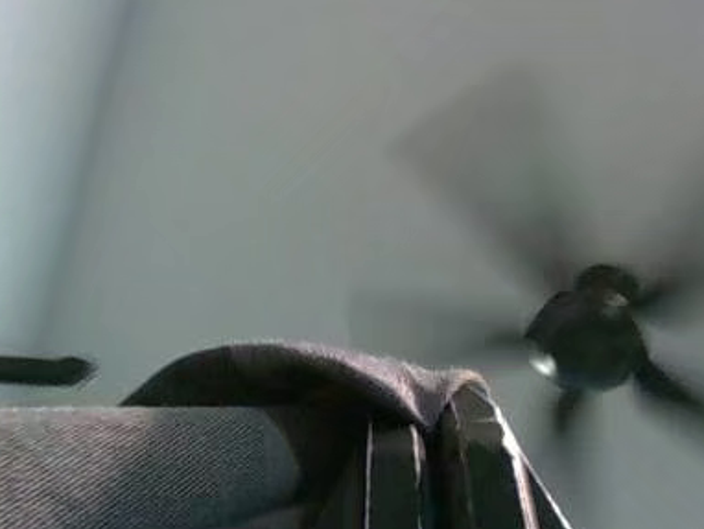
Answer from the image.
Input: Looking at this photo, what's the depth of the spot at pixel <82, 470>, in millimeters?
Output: I'd say 79 millimeters.
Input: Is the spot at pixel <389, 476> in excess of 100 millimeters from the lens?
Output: No.
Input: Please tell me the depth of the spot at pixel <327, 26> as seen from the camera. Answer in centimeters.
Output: Depth: 82.2 centimeters.
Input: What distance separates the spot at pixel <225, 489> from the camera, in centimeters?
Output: It's roughly 8.5 centimeters from the lens.
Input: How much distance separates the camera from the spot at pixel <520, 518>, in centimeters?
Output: Somewhere near 7.3 centimeters.
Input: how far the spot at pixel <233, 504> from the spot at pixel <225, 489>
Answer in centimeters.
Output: Just about 0.2 centimeters.
